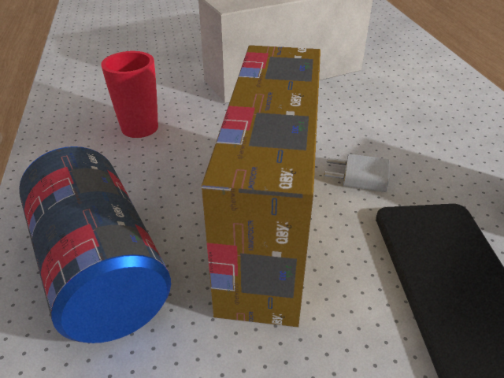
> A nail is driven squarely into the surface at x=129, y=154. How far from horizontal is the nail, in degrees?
90°
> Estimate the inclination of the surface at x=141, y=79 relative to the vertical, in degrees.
3°
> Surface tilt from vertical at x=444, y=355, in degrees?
90°
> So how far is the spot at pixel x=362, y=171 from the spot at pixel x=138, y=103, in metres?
0.20 m
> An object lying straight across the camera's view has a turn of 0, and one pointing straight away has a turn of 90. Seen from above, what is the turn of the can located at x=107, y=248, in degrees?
61°
